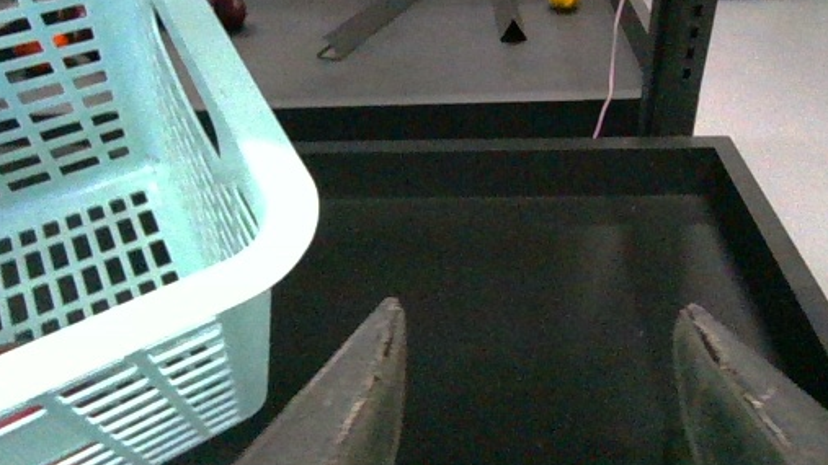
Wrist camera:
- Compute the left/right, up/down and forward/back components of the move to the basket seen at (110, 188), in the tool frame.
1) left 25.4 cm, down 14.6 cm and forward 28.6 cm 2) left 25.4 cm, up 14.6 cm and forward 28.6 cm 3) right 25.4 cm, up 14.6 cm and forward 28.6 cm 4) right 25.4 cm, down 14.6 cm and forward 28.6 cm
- 1)
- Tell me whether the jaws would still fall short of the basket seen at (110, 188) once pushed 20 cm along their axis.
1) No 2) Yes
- 2)
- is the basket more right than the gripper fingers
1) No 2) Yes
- 1)
